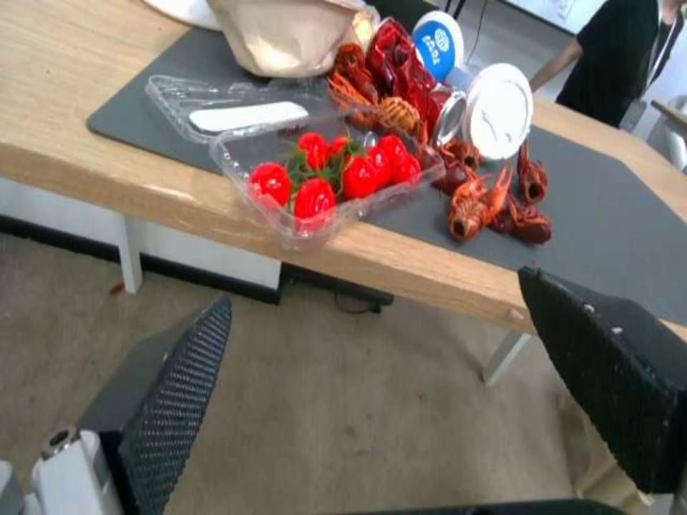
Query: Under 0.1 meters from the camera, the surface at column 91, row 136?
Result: no
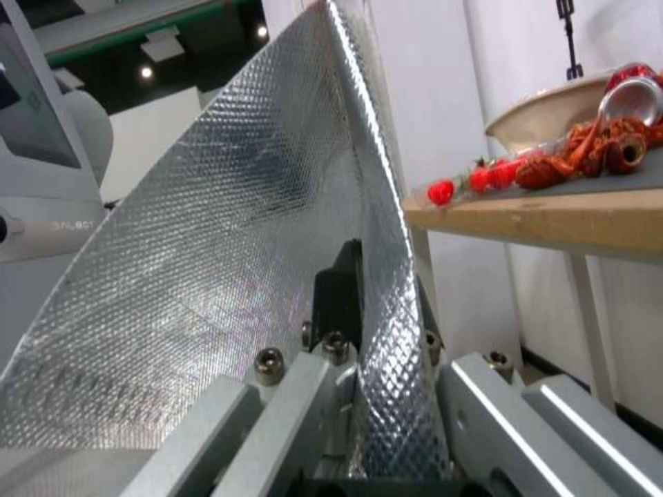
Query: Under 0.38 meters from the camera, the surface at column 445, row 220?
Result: no
